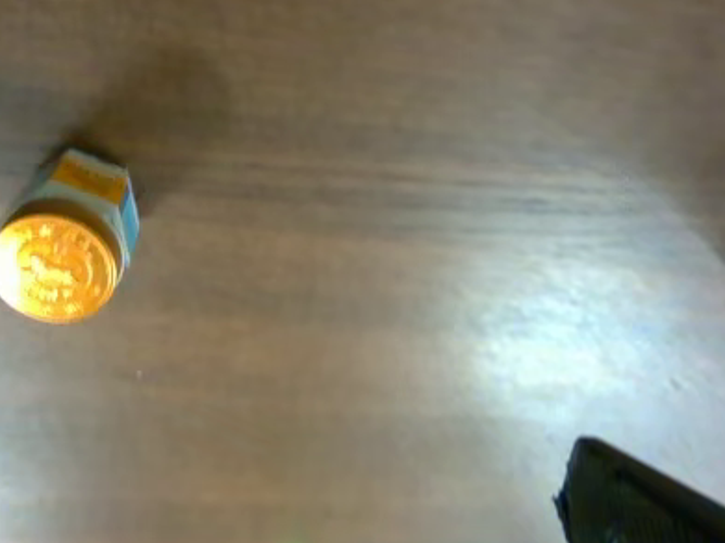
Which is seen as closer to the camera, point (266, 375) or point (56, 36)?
point (56, 36)

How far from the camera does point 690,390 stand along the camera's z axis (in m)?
0.33

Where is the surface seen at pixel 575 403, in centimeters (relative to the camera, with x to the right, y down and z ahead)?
(10.6, 6.6, 32.1)

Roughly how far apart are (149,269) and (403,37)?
0.13m

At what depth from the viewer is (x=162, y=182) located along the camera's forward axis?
21.8 centimetres

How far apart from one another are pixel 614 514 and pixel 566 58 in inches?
7.03

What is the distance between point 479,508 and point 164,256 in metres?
0.24

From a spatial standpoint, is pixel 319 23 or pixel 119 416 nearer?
pixel 319 23

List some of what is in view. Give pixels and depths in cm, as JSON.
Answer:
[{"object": "small gold-capped bottle", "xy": [63, 260], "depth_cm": 17.0}]

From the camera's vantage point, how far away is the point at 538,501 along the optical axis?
1.184 ft

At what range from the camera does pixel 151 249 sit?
0.759ft

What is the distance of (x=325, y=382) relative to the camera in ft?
0.94

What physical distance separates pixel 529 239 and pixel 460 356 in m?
0.07

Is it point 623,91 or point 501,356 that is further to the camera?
point 501,356

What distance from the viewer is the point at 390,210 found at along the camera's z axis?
24.3 centimetres

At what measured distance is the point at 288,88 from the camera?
8.24 inches

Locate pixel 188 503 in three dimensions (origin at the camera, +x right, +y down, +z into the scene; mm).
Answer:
(-94, 124, 314)

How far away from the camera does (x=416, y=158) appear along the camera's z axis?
233 millimetres
